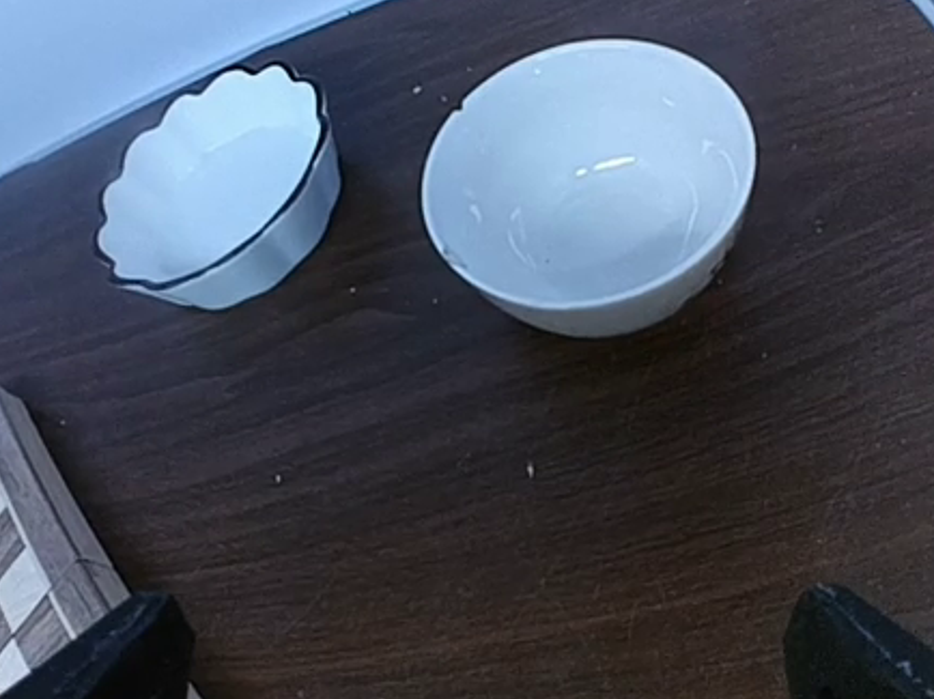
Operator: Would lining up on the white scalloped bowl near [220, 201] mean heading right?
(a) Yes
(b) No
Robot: b
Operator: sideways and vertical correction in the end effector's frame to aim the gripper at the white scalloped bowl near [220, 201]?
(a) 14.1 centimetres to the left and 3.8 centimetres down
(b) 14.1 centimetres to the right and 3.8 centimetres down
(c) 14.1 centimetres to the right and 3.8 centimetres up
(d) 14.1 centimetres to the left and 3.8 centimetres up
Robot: a
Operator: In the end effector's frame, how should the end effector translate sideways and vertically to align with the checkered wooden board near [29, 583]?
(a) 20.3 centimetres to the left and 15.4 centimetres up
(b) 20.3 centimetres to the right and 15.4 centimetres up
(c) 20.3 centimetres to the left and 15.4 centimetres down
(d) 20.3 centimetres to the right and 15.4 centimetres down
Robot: c
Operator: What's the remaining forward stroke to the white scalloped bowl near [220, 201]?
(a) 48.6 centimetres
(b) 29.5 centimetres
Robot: b
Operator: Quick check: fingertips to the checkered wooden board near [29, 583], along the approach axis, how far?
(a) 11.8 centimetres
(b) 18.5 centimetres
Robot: a
